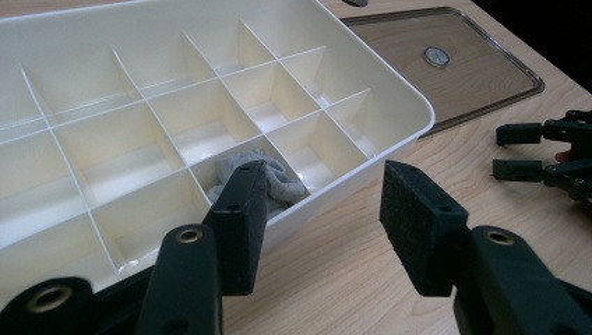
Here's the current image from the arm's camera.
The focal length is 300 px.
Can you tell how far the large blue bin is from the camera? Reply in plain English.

I can't find the large blue bin in this picture.

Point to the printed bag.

I can't tell, because I don't see any printed bag.

Find a cream divided box and give the pixel.

<390, 119>

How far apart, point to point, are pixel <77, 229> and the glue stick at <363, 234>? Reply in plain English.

I can't tell, because I don't see any glue stick.

